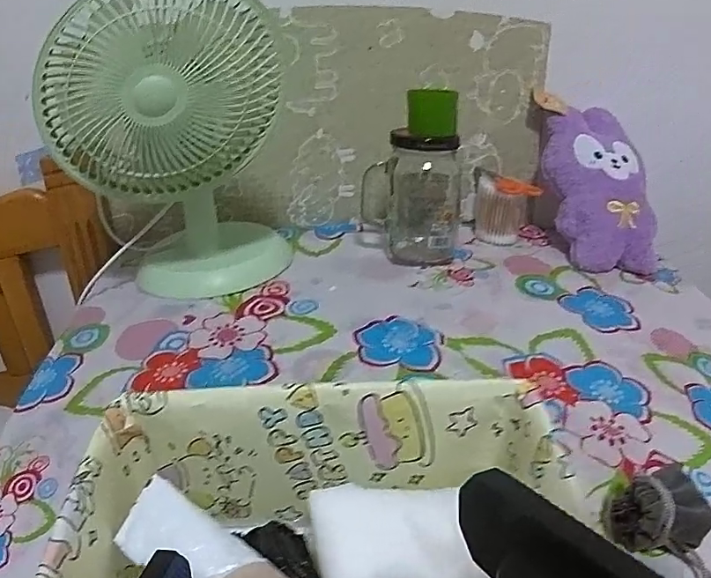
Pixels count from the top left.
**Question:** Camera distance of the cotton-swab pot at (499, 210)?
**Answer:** Approximately 63.7cm.

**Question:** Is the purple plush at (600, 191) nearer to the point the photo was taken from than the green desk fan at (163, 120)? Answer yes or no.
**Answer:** No.

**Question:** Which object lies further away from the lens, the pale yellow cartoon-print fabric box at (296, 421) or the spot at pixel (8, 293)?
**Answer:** The spot at pixel (8, 293).

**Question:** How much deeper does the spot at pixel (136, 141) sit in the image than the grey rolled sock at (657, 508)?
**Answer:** Approximately 17.4cm.

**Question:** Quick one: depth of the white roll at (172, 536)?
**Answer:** Approximately 18.5cm.

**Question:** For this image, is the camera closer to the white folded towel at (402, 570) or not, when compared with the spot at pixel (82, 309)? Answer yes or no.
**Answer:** Yes.

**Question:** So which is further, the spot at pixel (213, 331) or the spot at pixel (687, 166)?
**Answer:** The spot at pixel (687, 166).

